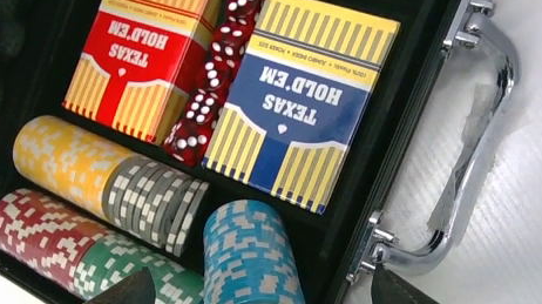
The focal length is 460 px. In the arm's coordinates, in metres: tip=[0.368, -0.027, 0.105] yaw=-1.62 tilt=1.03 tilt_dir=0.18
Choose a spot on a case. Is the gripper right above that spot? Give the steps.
Case: pixel (0, 13)
Spot straight below the gripper: (284, 282)
Offset right in the picture ≈ -0.160 m
Offset up in the picture ≈ 0.141 m
Picture right, in the arm's axes = (cos(yaw), sin(yaw)) = (cos(-1.62), sin(-1.62)) = (-0.049, -0.999)
Picture up, in the arm's axes = (-sin(yaw), cos(yaw)) = (0.999, -0.049)
Move = offset right × picture right + offset up × picture up = -0.160 × (-0.049, -0.999) + 0.141 × (0.999, -0.049) = (0.149, 0.153) m
Goal = tip + move = (0.368, -0.027) + (0.149, 0.153) = (0.517, 0.126) m
Distance to move = √(0.149² + 0.153²) = 0.214 m
Lined up (within 0.02 m)? 0.214 ≥ 0.02, so no
